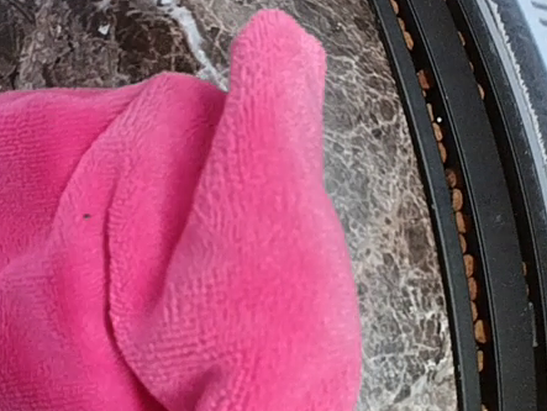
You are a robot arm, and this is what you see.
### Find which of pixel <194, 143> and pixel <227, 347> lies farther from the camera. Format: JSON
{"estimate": "pixel <194, 143>"}

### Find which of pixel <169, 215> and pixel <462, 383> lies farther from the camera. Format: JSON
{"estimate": "pixel <462, 383>"}

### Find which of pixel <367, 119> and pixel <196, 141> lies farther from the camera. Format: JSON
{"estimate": "pixel <367, 119>"}

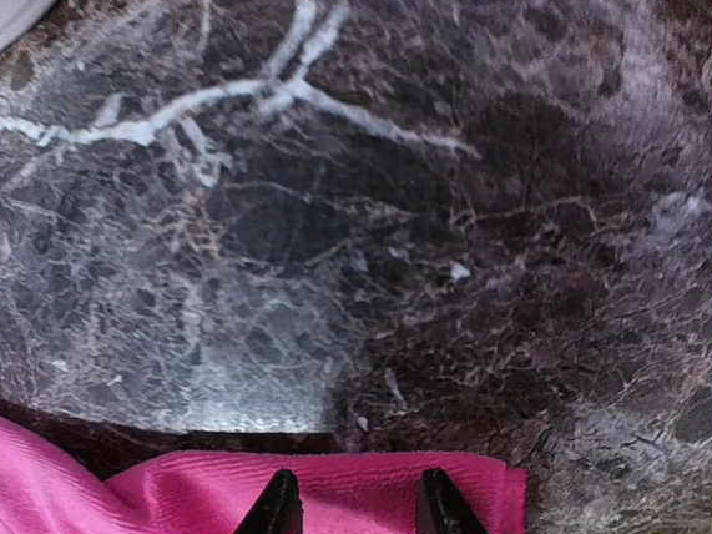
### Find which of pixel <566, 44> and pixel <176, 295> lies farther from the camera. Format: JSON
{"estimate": "pixel <176, 295>"}

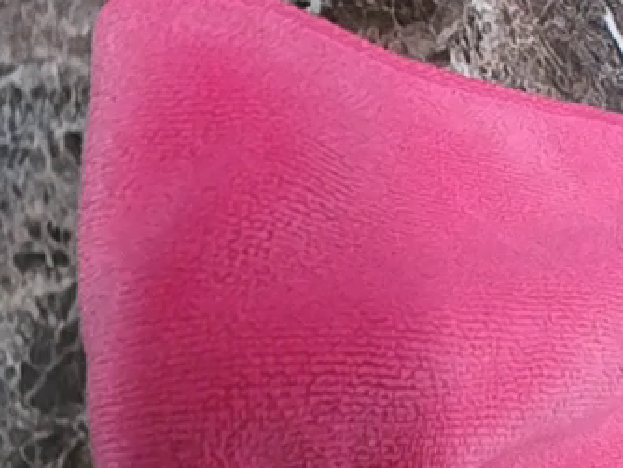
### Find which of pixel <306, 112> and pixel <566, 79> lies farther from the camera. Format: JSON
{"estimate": "pixel <566, 79>"}

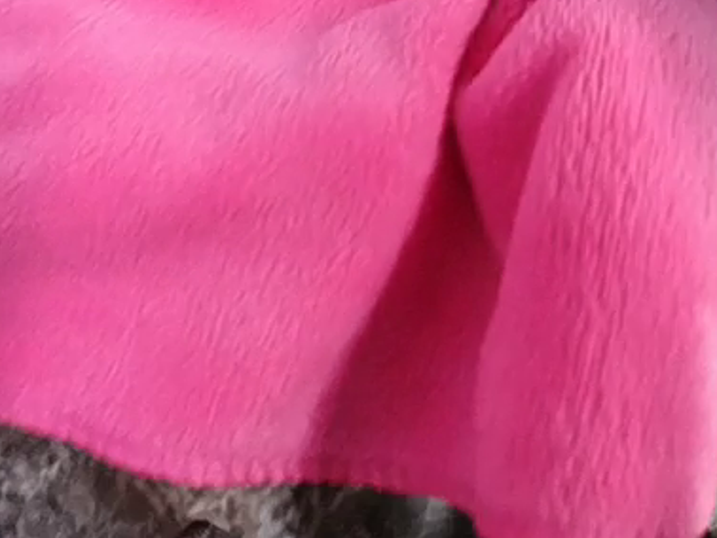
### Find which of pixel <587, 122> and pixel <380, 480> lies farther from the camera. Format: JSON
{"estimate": "pixel <380, 480>"}

